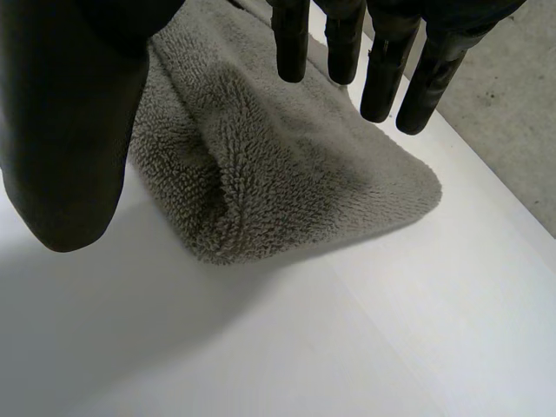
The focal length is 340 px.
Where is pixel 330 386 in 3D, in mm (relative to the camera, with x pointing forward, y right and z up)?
(225, 37, -119)

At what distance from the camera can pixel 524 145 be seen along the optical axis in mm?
568

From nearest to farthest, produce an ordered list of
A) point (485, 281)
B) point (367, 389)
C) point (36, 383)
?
point (36, 383)
point (367, 389)
point (485, 281)

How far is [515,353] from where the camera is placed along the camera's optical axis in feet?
1.084

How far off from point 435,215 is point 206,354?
300mm

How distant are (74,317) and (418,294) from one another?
26.6 centimetres

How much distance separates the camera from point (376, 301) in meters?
0.276

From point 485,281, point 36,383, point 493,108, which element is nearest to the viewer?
point 36,383

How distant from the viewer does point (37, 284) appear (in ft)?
0.599

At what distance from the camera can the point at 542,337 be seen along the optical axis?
367 mm

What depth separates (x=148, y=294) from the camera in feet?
0.667

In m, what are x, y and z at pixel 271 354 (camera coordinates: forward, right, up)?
(0.216, -0.002, -0.094)

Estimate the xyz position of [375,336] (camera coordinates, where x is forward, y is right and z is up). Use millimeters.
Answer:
(259, 77, -100)

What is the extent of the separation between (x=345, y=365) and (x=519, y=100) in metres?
0.554

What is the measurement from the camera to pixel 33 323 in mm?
174

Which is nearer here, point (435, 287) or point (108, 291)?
point (108, 291)

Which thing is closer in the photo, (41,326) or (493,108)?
(41,326)

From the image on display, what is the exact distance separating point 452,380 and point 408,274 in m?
0.090

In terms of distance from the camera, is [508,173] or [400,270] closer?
[400,270]

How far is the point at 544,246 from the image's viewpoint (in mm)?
521

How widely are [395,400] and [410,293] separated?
0.297ft

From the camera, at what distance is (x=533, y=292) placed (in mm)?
413

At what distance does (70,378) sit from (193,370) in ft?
0.200
